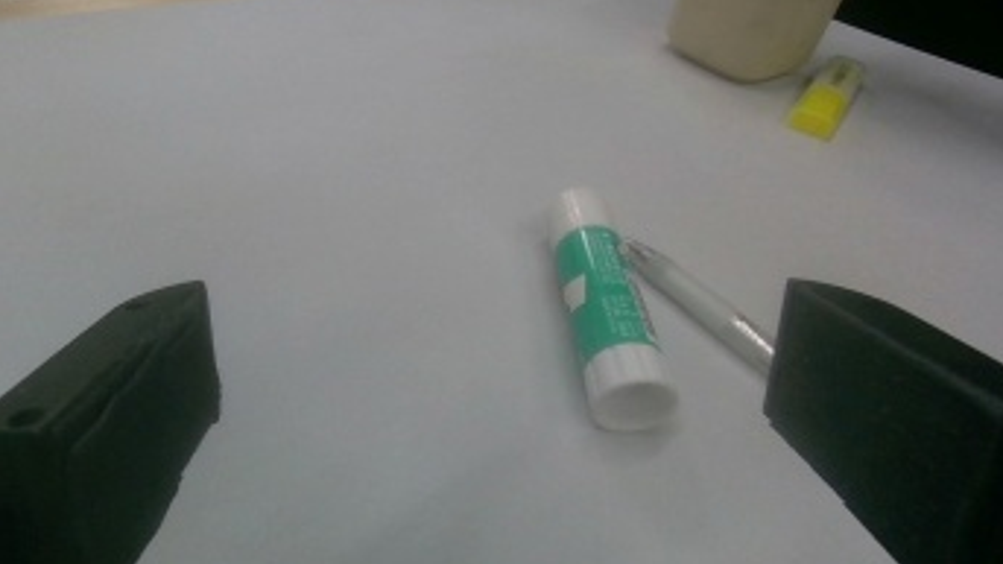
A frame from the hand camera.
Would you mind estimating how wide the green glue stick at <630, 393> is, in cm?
2.3 cm

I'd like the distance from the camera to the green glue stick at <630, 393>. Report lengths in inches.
7.1 in

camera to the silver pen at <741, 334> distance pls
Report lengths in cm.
22.0 cm

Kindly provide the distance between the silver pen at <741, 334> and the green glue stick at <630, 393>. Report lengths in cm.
6.6 cm

